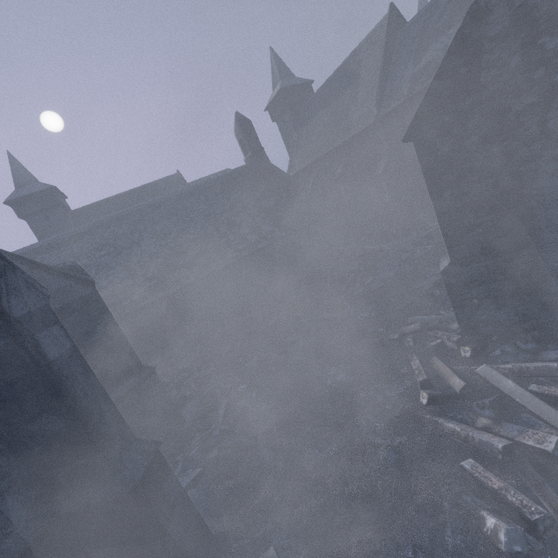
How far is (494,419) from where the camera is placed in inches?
165

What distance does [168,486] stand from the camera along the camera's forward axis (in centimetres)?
396

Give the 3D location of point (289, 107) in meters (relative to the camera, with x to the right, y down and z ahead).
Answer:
(1.06, -18.17, 29.59)

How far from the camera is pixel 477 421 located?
4359 millimetres

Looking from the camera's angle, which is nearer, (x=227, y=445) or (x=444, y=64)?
(x=444, y=64)

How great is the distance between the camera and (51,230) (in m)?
27.6

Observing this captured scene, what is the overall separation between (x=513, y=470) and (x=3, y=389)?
652cm

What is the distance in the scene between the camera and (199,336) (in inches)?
563

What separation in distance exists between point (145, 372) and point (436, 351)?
6967 millimetres

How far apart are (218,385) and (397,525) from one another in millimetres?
6668

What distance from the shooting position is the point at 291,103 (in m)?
29.2

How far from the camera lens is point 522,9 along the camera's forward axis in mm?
3547

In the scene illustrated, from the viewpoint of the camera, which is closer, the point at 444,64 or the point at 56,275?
the point at 444,64

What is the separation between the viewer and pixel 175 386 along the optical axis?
31.5 feet

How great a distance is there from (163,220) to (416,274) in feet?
54.8

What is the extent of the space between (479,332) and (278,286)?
13705mm

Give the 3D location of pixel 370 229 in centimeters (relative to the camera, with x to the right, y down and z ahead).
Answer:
(715, -383, 2169)

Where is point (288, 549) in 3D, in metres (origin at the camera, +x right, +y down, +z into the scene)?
(0.14, 4.01, 4.13)

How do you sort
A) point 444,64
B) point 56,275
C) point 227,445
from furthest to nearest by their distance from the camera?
point 227,445 > point 56,275 > point 444,64

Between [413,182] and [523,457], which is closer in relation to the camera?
[523,457]

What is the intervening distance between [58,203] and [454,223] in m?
34.3

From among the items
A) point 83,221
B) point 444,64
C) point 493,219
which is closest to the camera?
point 444,64

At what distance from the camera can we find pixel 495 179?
4531 millimetres
